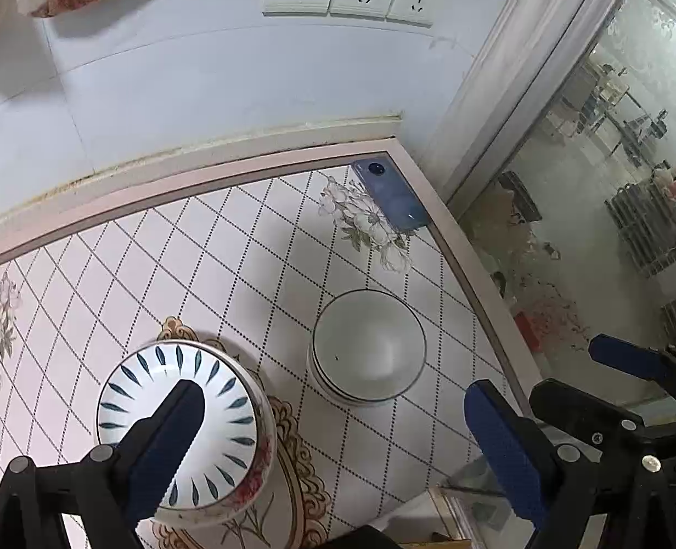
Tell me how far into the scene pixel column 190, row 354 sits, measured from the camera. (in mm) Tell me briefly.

Close to 335 mm.

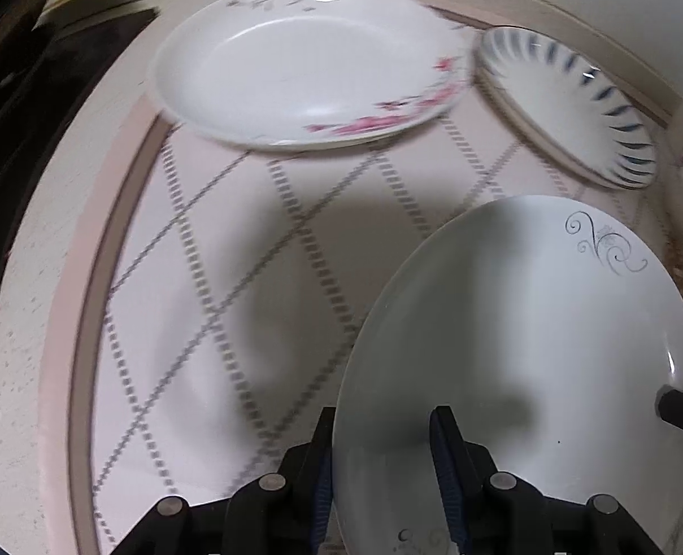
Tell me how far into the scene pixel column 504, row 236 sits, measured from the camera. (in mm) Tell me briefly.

Close to 123 mm.

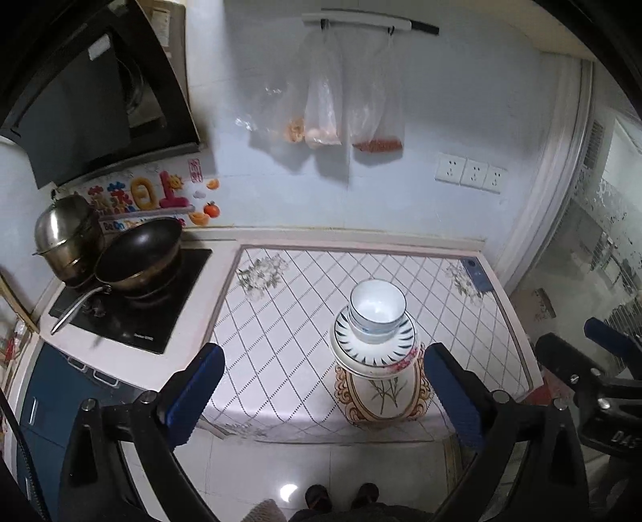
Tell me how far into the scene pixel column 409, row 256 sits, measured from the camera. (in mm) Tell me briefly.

Close to 775 mm.

